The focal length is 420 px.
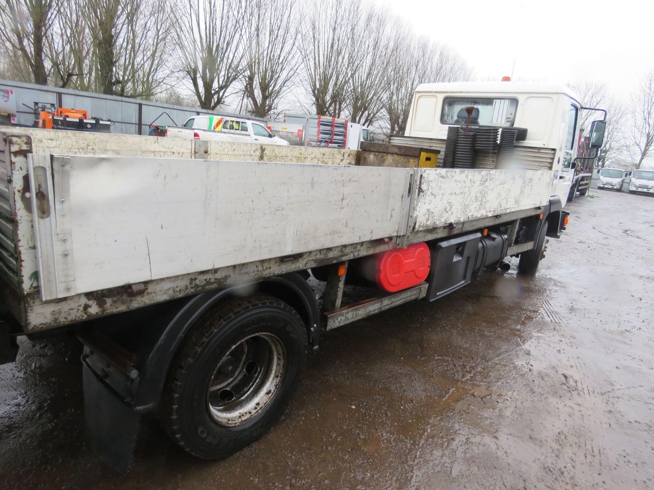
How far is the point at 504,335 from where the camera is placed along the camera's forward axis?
433cm

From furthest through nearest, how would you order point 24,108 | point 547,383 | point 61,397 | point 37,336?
point 24,108, point 547,383, point 61,397, point 37,336

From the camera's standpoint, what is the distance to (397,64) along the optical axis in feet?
90.1

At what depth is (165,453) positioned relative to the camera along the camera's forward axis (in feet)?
7.71

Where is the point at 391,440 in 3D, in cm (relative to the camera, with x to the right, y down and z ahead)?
(41, 123, 262)

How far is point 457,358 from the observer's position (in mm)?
3758

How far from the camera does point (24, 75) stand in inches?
693

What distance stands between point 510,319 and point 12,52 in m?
19.6

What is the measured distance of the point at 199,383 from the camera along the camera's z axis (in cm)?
204

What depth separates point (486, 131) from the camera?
5.11 m

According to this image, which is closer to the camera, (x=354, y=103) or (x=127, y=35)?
(x=127, y=35)

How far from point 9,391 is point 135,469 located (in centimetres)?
120

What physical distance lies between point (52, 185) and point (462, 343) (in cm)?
367

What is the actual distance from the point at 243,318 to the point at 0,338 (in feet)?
3.36

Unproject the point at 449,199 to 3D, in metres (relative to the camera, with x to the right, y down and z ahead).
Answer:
(1.01, -0.37, 3.43)

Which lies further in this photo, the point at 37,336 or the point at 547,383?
the point at 547,383

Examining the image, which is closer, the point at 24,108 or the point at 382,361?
the point at 382,361

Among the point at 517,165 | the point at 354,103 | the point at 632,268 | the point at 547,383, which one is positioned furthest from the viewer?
the point at 354,103

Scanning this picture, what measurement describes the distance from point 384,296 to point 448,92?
397cm

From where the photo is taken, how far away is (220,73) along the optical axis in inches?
843

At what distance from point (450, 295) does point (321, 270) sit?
9.86ft

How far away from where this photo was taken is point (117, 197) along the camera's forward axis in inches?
60.6

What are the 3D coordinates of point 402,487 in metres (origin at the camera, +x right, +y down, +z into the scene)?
(0.41, 1.33, 2.28)
